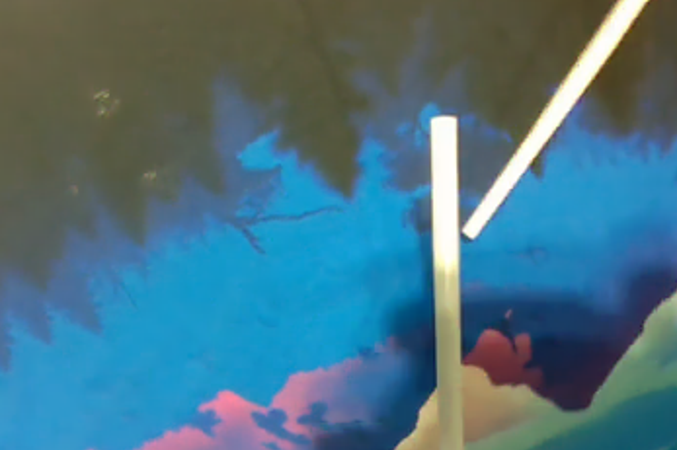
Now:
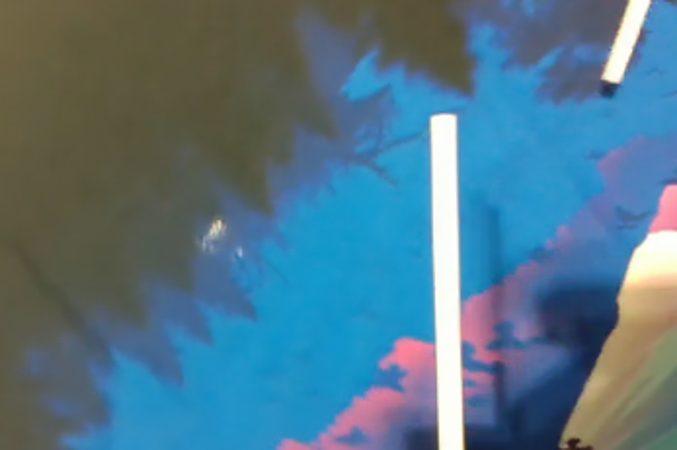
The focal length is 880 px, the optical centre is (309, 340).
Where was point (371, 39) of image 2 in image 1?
[275, 122]
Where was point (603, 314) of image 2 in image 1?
[403, 421]
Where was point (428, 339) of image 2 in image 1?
[248, 398]
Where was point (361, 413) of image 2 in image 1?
[168, 446]
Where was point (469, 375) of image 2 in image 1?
[274, 439]
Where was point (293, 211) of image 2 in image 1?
[161, 246]
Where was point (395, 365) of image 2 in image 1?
[212, 412]
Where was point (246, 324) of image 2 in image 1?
[86, 334]
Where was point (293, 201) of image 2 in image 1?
[164, 237]
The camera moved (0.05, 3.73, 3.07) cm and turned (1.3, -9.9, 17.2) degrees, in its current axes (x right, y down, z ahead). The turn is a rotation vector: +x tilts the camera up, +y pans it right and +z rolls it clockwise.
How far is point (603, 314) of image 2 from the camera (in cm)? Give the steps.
In image 1: (403, 421)
Lens distortion: small
Without the rotation = (403, 421) rotated by (-1.3, 9.9, -17.2) degrees = (583, 388)
Disparity in y = 388 - 314 = 74 px
Pixels from centre = 388 - 340 = 48 px
Depth = (focal length * move down - pixels from centre * move ahead) / disparity = (880 * 3.73 - 48 * 3.07) / 74 = (3282.4 - 147.36) / 74 = 3135.04 / 74 = 42.4 cm
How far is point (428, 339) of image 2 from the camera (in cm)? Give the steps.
In image 1: (248, 398)
Lens distortion: small
Without the rotation = (248, 398) rotated by (-1.3, 9.9, -17.2) degrees = (421, 411)
Disparity in y = 411 - 339 = 72 px
Pixels from centre = 411 - 340 = 71 px
Depth = (focal length * move down - pixels from centre * move ahead) / disparity = (880 * 3.73 - 71 * 3.07) / 72 = (3282.4 - 217.97) / 72 = 3064.43 / 72 = 42.6 cm
